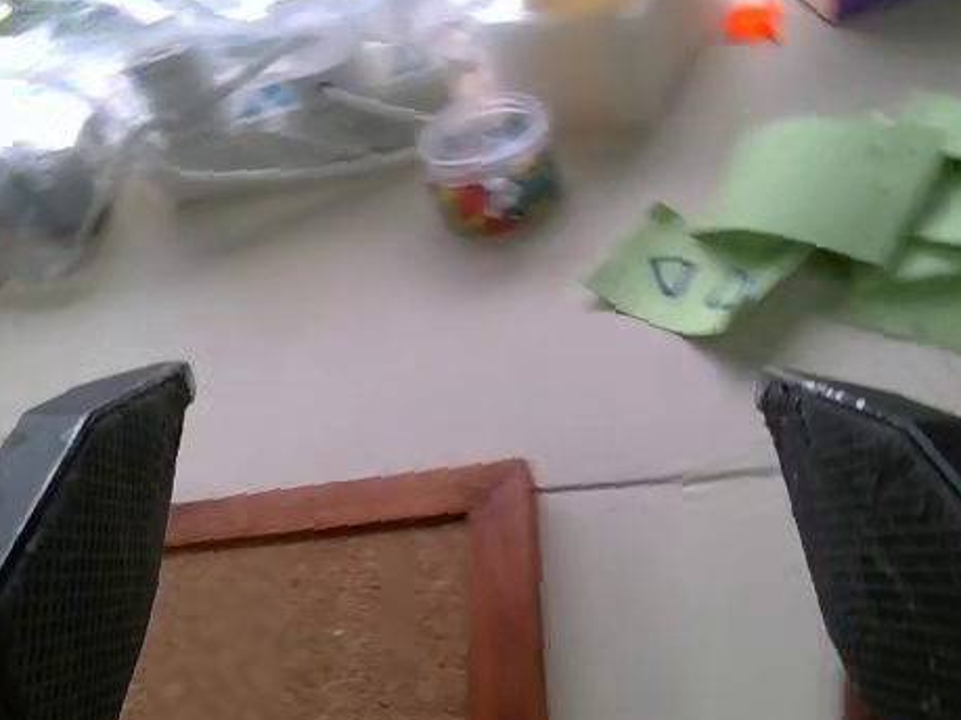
If a pan meant to centre the red pushpin at <752, 21> went the wrong way, which edge of the view would the red pushpin at <752, 21> drift toward, left or right? Return JSON. Answer: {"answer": "right"}
To make 'the red pushpin at <752, 21> is ___ the camera than the green note at <830, 185>' false, which would you put in the blank, farther from or closer to? Return JSON. Answer: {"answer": "closer to"}
If you ran a tape measure from the lens to each object, which of the red pushpin at <752, 21> or the green note at <830, 185> would give the smaller reading? Return JSON. Answer: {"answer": "the green note"}
